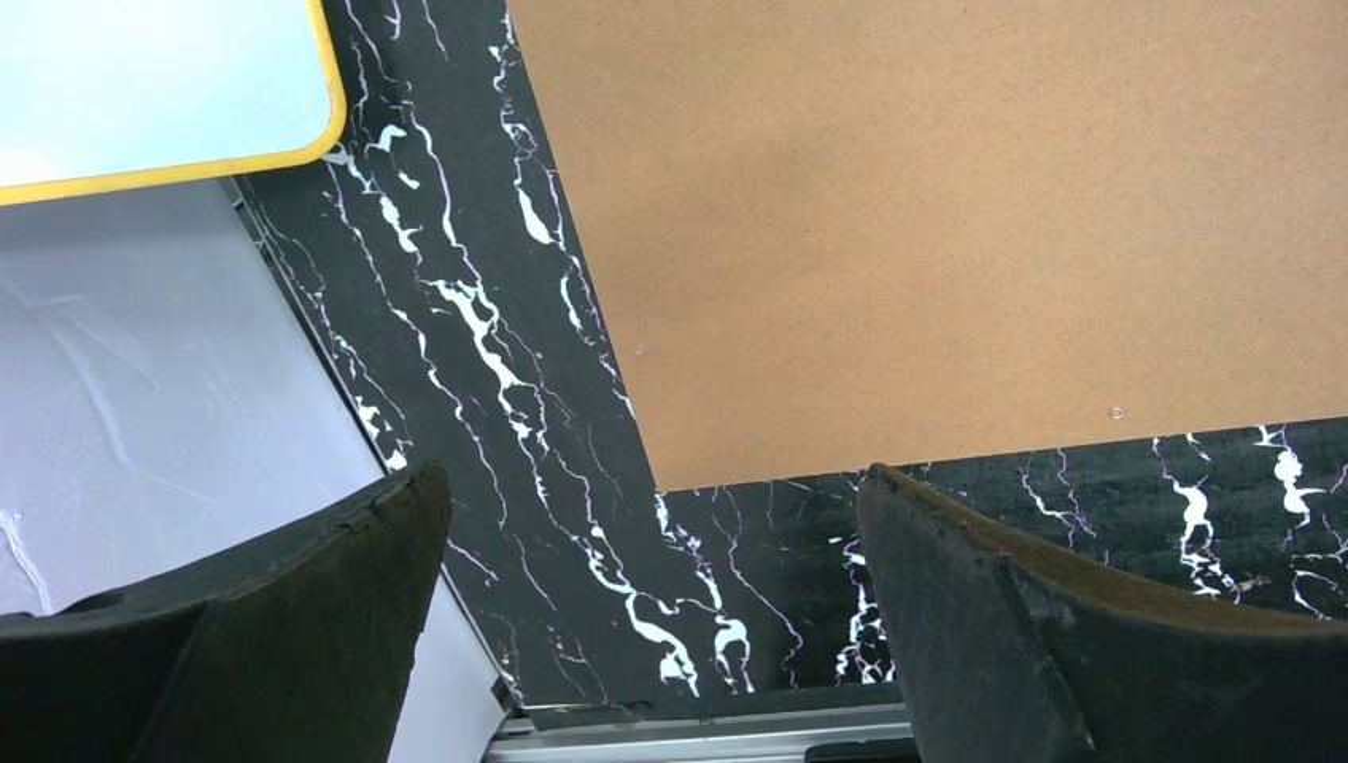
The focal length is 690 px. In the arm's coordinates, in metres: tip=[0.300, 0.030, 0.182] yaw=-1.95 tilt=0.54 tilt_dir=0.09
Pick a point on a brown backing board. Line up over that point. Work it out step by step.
Brown backing board: at (962, 223)
Spot straight below the gripper: (755, 289)
Error right in the picture ≈ 0.077 m
Error up in the picture ≈ 0.031 m
Picture right, in the arm's axes = (cos(yaw), sin(yaw)) = (cos(-1.95), sin(-1.95)) = (-0.370, -0.929)
Picture up, in the arm's axes = (-sin(yaw), cos(yaw)) = (0.929, -0.370)
Move = error right · picture right + error up · picture up = 0.077 · (-0.370, -0.929) + 0.031 · (0.929, -0.370) = (0.000, -0.083) m
Target = tip + move = (0.300, 0.030) + (0.000, -0.083) = (0.300, -0.053) m
Distance to move = √(0.000² + (-0.083)²) = 0.083 m
Lined up before the move (within 0.02 m)? 0.083 ≥ 0.02, so no
